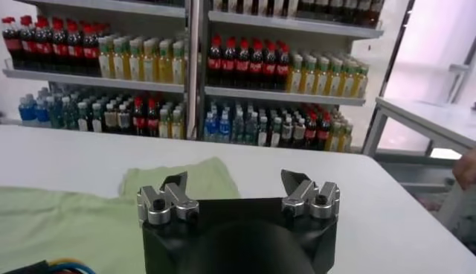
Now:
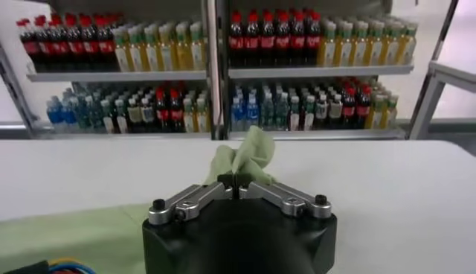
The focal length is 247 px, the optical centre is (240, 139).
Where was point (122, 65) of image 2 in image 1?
[104, 71]
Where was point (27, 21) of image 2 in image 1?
[13, 20]
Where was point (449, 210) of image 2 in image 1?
[351, 199]
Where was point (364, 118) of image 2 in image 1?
[323, 141]
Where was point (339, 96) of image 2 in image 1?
[303, 120]
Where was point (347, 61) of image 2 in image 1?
[311, 90]
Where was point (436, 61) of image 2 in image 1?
[382, 98]
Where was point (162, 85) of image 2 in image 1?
[141, 94]
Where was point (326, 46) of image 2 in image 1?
[293, 75]
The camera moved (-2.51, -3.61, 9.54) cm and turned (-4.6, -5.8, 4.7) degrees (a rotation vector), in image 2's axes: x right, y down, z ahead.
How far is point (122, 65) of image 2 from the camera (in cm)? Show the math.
Match in image 1: (104, 71)
Lens distortion: small
Without the rotation = (104, 71) rotated by (4.6, 5.8, -4.7) degrees = (127, 63)
Shift in x = 127 - 122 = 5 px, too small to triangulate
Depth by eye ≈ 118.8 cm
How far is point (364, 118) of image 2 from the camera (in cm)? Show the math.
Match in image 1: (323, 141)
Lens distortion: small
Without the rotation = (323, 141) rotated by (4.6, 5.8, -4.7) degrees = (351, 113)
Shift in x = 351 - 364 = -13 px
Pixels from centre = 351 - 240 = 111 px
Depth = (focal length × move right - pixels from centre × move ahead) / shift = (247 × (-2.51) - 111 × 9.54) / (-13) = (-619.97 - 1058.94) / (-13) = -1678.91 / (-13) = 129.1 cm
